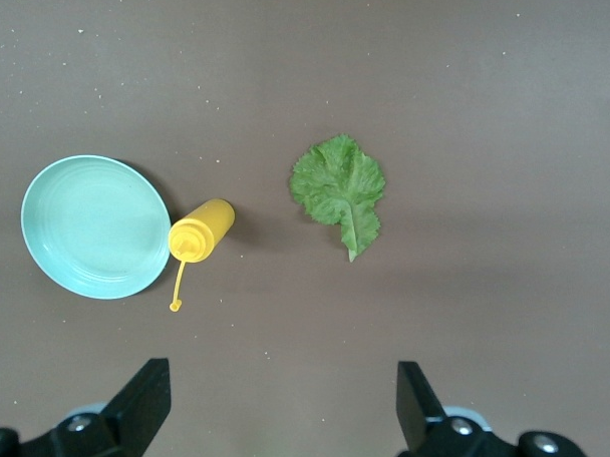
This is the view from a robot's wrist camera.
- Looking at this photo, what's the depth of the spot at (x=376, y=62)?
- 0.490m
- Estimate the distance from the camera to the spot at (x=368, y=178).
- 0.514m
- what is distance of the spot at (x=10, y=306) to the camera
- 0.575m
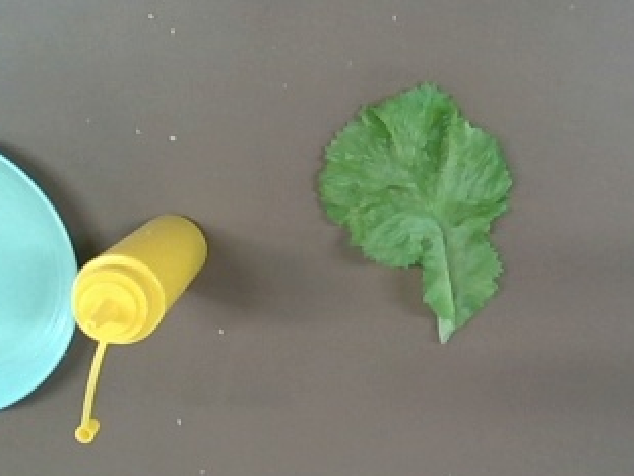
- Looking at this photo, what's the depth of the spot at (x=206, y=440)?
- 0.572m
- Estimate the distance from the camera to the spot at (x=110, y=184).
- 0.537m
- what is distance of the spot at (x=212, y=411) to the camera
- 0.567m
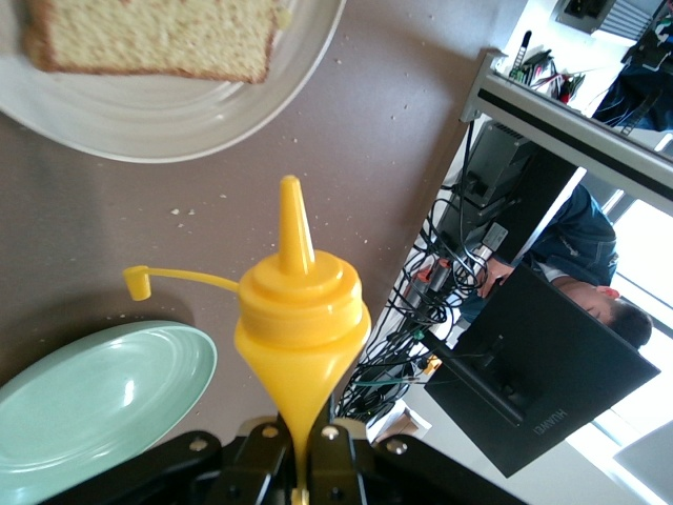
- Looking at this photo, what's the depth of the spot at (x=167, y=190)?
- 0.270m
- Estimate the distance from the camera to the spot at (x=81, y=25).
- 0.163m
- what is distance of the spot at (x=569, y=283) to the camera
- 1.227m
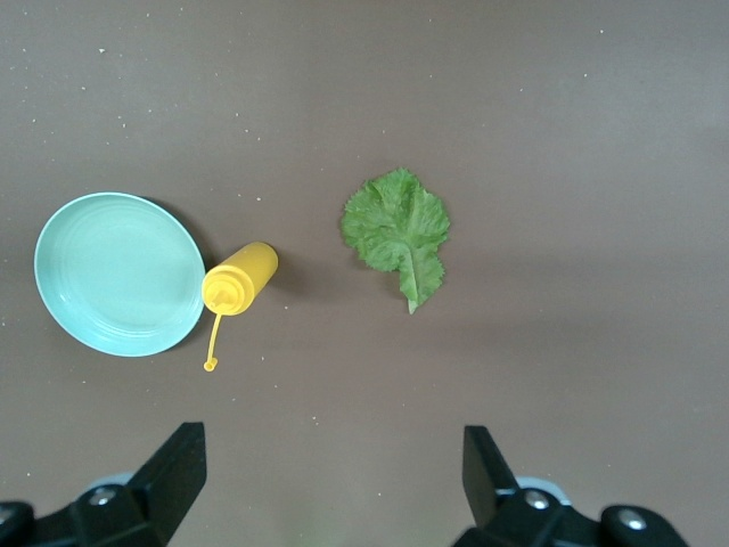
- Looking at this photo, what's the depth of the spot at (x=182, y=55)?
- 0.475m
- Estimate the distance from the camera to the spot at (x=598, y=188).
- 0.518m
- what is distance of the spot at (x=161, y=512) to the camera
- 0.118m
